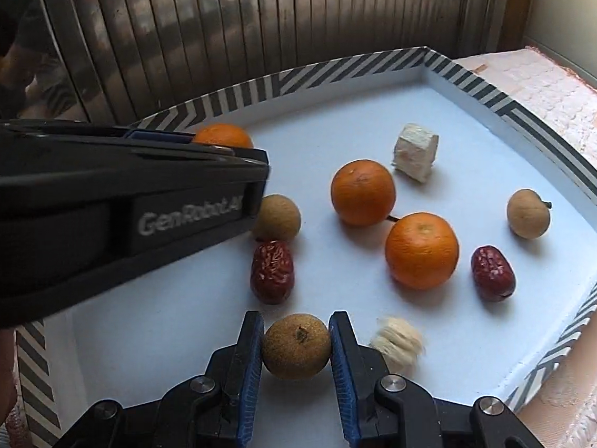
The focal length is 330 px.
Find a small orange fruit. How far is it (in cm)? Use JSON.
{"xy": [361, 185], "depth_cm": 14.1}
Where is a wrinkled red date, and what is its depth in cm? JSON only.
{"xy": [271, 278], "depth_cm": 13.2}
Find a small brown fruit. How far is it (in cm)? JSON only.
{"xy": [297, 342], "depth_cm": 10.4}
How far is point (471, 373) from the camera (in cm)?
11.5
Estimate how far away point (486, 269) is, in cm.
12.7
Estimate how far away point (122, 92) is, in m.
0.251
